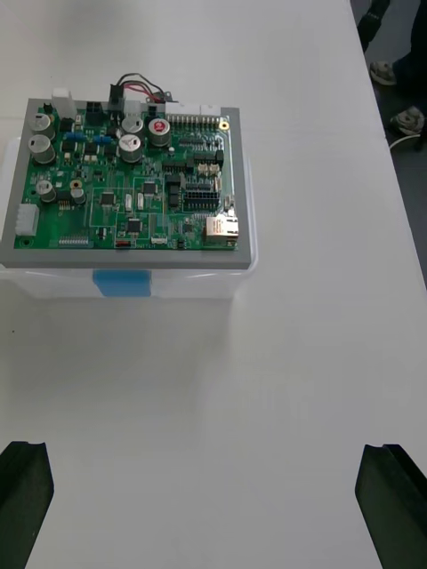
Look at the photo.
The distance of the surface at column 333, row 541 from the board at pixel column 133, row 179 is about 15 inches.
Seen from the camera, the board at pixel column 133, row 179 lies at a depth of 11 inches.
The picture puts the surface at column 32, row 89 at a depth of 20 inches.
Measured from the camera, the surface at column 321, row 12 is 24 inches away.
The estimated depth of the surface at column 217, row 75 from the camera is 21 inches.
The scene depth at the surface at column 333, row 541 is 13 inches.
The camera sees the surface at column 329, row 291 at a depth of 17 inches.
